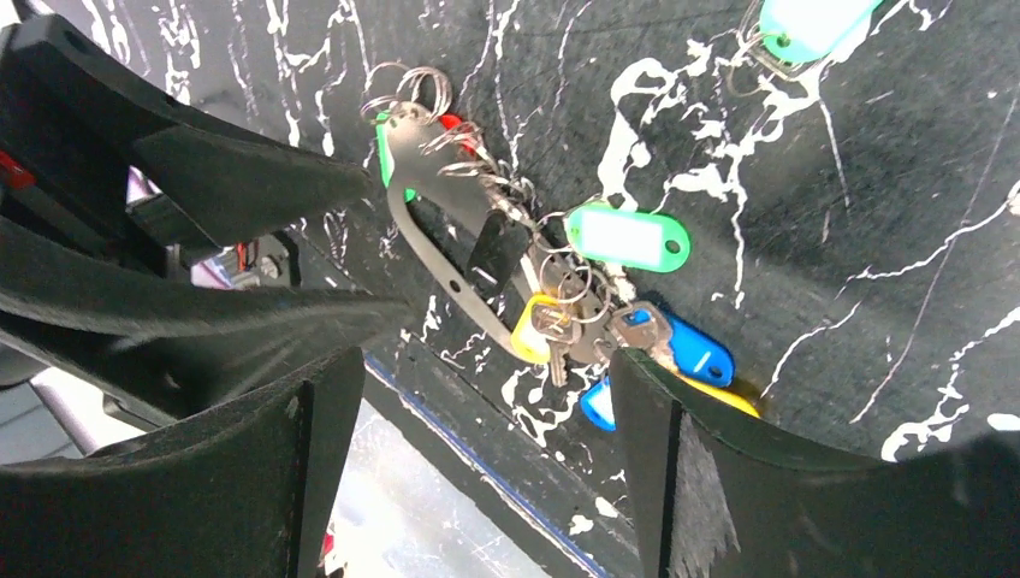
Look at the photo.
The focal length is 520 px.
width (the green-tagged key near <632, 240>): 2 centimetres.
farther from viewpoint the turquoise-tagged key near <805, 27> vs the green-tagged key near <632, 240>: The green-tagged key.
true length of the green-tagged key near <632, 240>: 5 centimetres.
